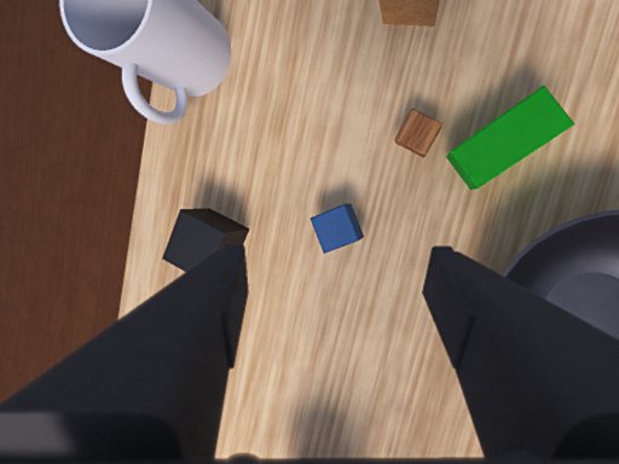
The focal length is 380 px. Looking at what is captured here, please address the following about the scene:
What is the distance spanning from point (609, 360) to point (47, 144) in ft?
5.409

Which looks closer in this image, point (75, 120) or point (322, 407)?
point (322, 407)

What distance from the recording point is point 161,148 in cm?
38.0

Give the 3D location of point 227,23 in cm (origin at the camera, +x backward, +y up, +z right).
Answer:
(-35.0, 19.4, -7.6)

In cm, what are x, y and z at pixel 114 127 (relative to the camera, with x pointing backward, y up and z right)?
(-126.1, 35.0, -65.3)

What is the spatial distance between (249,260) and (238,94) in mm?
156

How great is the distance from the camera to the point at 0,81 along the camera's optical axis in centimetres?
137.8

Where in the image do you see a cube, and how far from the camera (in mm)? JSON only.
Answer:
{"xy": [336, 227], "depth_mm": 306}

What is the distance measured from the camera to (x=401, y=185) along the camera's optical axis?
0.320 m

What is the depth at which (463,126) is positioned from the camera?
303mm

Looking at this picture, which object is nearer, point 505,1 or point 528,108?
point 528,108

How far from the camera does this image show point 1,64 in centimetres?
137.0

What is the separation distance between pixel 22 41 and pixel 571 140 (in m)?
1.718

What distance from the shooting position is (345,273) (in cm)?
33.9

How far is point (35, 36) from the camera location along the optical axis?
1319 millimetres

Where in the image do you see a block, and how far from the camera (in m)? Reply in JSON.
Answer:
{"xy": [417, 133], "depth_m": 0.288}

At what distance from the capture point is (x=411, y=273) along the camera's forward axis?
324 millimetres

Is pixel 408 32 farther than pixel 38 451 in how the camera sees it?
Yes

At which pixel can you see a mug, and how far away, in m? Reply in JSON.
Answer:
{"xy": [156, 50], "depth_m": 0.273}

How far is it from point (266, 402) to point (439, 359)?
172mm
